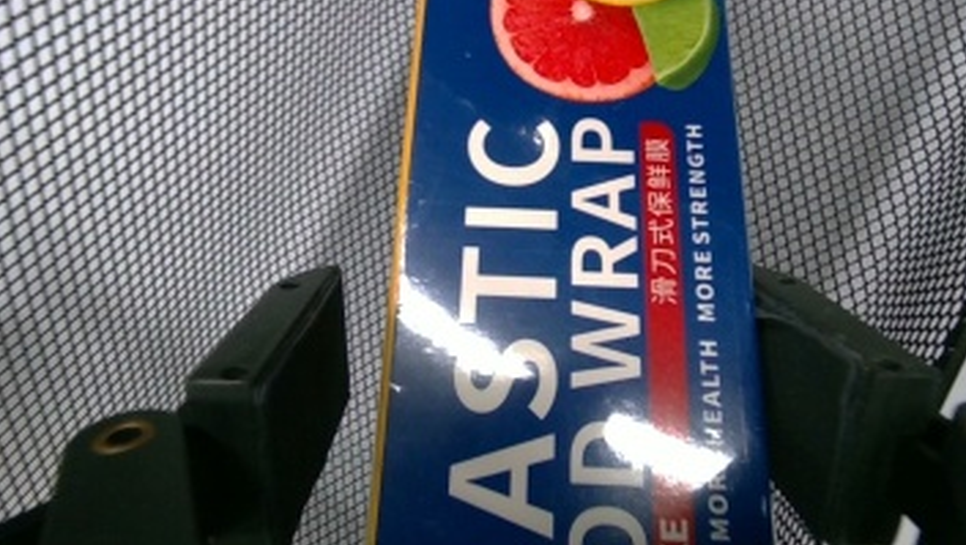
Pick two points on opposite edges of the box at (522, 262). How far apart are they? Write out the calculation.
True size: about 5.0 cm
Opposite edges: (398, 262), (748, 262)
Apparent size = 748 - 398 = 350 px
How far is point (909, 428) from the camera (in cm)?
7.0
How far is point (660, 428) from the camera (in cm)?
7.9
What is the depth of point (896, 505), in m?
0.073
